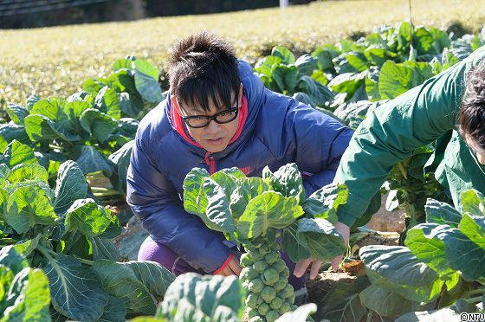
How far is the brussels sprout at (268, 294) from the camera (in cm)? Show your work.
Edges: (263, 288), (273, 299)
Real size ≈ 4.4 cm
Size in pixels = √((273 - 263)² + (299 - 288)²) = 15 px
Focal length ≈ 780 px
Distance = focal length · real size / size in pixels = 780 · 4.4 / 15 = 228.8 cm
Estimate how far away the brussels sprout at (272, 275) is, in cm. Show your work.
Edges: (271, 267), (271, 285)
Real size ≈ 5.3 cm
Size in pixels = 285 - 267 = 18 px
Distance = focal length · real size / size in pixels = 780 · 5.3 / 18 = 229.7 cm
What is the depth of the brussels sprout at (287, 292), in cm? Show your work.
Edges: (279, 294), (294, 294)
Real size ≈ 4.6 cm
Size in pixels = 294 - 279 = 15 px
Distance = focal length · real size / size in pixels = 780 · 4.6 / 15 = 239.2 cm
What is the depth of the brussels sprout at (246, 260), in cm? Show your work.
Edges: (247, 252), (247, 266)
Real size ≈ 4.1 cm
Size in pixels = 266 - 252 = 14 px
Distance = focal length · real size / size in pixels = 780 · 4.1 / 14 = 228.4 cm
